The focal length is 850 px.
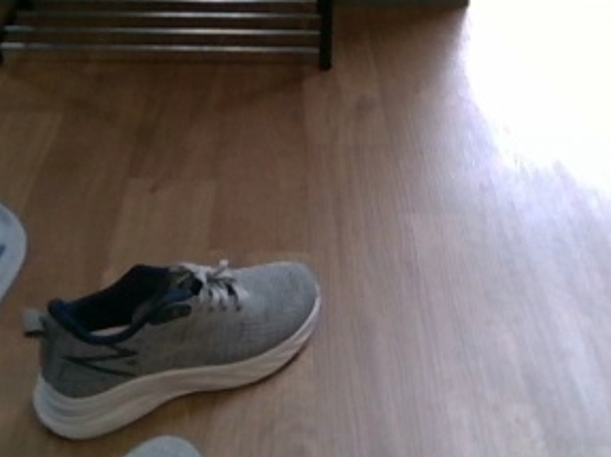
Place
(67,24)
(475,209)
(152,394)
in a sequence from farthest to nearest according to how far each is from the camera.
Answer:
(67,24) → (475,209) → (152,394)

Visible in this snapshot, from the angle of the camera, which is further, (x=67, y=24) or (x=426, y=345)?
(x=67, y=24)

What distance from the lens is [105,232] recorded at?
0.88 meters

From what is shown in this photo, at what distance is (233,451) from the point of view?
0.68m

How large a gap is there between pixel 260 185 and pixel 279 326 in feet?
0.83

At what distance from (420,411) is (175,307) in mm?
217

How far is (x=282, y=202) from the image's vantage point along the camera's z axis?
92.9 cm

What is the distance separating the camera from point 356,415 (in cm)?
70.7

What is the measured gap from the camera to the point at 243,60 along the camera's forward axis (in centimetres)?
120.4

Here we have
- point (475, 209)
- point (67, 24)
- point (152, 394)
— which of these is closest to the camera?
point (152, 394)

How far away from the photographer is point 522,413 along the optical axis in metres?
0.71

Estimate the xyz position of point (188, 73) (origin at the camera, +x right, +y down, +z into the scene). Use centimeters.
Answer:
(-16.4, -21.8, 117.1)

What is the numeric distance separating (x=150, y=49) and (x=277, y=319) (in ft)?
2.06

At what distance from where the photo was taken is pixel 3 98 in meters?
1.10

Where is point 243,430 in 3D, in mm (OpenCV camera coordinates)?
(-50, 161, 692)

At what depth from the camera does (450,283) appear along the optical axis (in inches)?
32.82

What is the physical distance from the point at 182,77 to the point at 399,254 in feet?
1.51

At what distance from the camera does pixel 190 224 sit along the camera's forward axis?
2.937 feet

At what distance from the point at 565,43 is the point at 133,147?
0.67m

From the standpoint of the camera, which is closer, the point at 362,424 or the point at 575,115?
the point at 362,424

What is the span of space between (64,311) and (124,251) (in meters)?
0.19

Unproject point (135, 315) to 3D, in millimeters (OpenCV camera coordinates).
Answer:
(-136, 69, 679)

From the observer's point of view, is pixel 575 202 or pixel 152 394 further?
pixel 575 202
